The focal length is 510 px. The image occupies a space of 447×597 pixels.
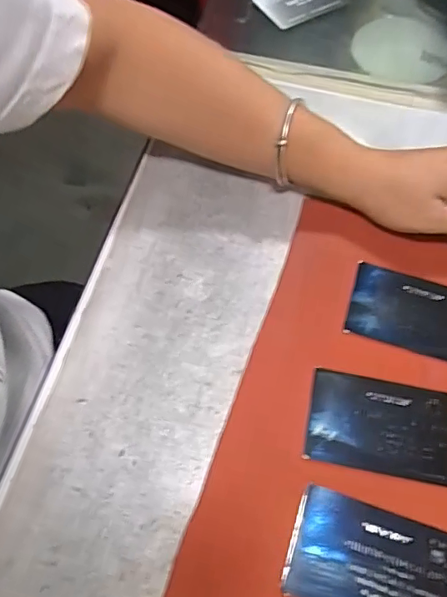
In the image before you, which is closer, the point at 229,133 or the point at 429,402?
the point at 429,402

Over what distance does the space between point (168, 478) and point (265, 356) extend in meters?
0.09

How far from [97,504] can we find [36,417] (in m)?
0.06

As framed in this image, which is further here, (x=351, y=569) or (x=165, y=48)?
(x=165, y=48)

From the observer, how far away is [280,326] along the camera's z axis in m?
0.33

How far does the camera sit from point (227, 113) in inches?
13.03

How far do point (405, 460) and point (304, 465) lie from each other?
0.06 m

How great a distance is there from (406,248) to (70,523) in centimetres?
26.4

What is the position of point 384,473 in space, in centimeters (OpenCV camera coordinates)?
(8.9, 9.5, 27.9)

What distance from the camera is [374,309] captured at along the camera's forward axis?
320 millimetres

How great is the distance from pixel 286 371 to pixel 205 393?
0.166 feet

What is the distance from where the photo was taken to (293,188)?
0.37 m

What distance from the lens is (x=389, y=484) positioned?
27.6 cm

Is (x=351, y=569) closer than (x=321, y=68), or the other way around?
(x=351, y=569)

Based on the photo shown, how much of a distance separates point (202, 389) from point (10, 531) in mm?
125

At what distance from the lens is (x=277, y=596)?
0.839 feet

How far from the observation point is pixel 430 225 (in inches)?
12.80

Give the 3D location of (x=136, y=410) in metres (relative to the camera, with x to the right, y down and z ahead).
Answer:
(-0.051, 0.065, 0.305)

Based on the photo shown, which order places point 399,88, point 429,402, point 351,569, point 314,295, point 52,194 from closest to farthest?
point 351,569 → point 429,402 → point 314,295 → point 399,88 → point 52,194

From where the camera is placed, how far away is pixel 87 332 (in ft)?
1.07

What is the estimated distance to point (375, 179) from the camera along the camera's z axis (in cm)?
32.6

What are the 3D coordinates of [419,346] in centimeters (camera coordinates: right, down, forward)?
(12.2, 2.9, 31.0)

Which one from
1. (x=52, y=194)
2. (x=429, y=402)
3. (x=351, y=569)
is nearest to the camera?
(x=351, y=569)
